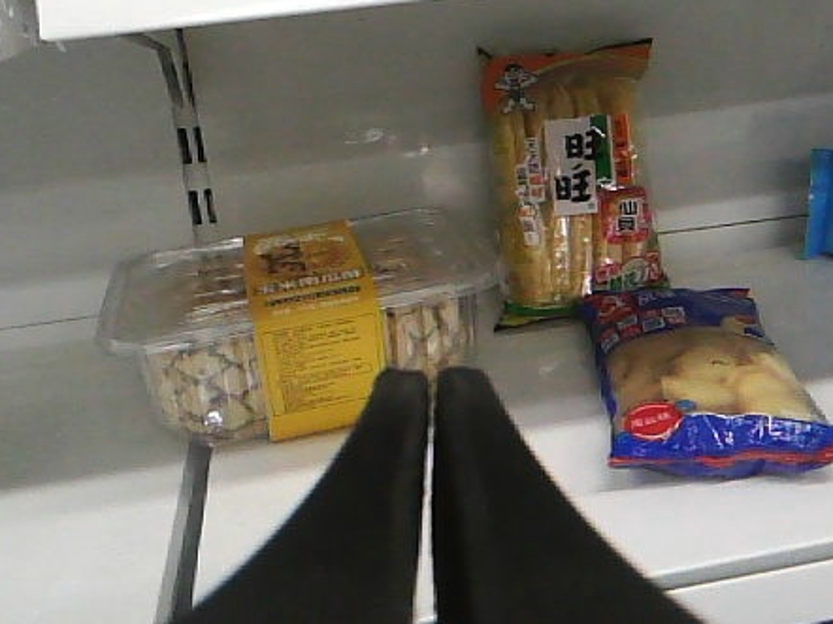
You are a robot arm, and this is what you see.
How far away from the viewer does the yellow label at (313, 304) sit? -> About 52.4 cm.
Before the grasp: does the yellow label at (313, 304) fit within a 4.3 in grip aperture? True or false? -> True.
